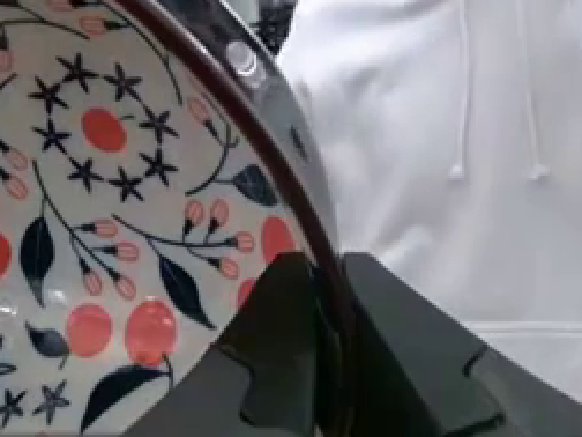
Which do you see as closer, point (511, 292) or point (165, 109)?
point (165, 109)

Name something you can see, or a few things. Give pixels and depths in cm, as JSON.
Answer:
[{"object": "white hoodie", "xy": [534, 91], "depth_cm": 62.4}]

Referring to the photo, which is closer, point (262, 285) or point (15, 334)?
point (262, 285)

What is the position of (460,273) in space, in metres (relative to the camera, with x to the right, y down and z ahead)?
(0.148, 0.048, 0.668)

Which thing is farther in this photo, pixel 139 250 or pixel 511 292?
pixel 511 292

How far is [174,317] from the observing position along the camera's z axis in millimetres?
156

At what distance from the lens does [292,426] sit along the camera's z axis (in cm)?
6.2

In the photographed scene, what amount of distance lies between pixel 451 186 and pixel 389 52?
13.0cm

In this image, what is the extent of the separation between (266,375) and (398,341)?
16 millimetres

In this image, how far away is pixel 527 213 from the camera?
2.111 feet

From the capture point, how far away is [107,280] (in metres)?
0.161

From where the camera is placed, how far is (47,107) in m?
0.151

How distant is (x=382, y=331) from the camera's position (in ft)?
0.265

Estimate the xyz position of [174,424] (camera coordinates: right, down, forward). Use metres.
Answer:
(-0.010, 0.017, 0.062)

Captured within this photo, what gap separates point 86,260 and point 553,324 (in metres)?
0.564

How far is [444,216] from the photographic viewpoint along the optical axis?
26.18 inches

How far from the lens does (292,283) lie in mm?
94
